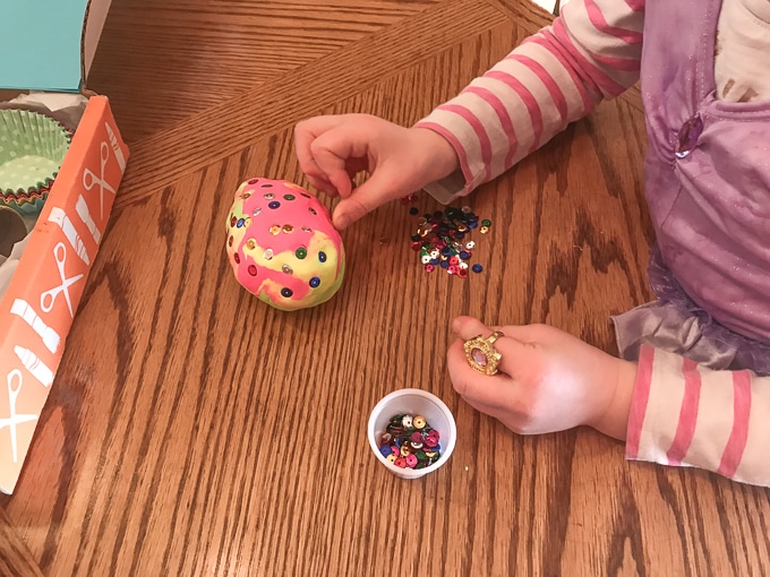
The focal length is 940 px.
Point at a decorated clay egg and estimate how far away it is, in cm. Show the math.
Location: (283, 244)
Edge pixels: (245, 182), (321, 302)
Size in the image = √((321 - 245)² + (302 - 182)²) = 142 px
Real size ≈ 7.4 cm
Depth = focal length × real size / size in the image = 940 × 7.4 / 142 = 49.0 cm
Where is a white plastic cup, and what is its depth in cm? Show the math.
Location: (412, 408)
Edge pixels: (371, 411), (454, 440)
Size in the image = √((454 - 371)² + (440 - 411)²) = 88 px
Real size ≈ 4.5 cm
Depth = focal length × real size / size in the image = 940 × 4.5 / 88 = 48.1 cm
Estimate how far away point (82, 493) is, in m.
0.464
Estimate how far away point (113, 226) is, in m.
0.537
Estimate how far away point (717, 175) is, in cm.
46.6
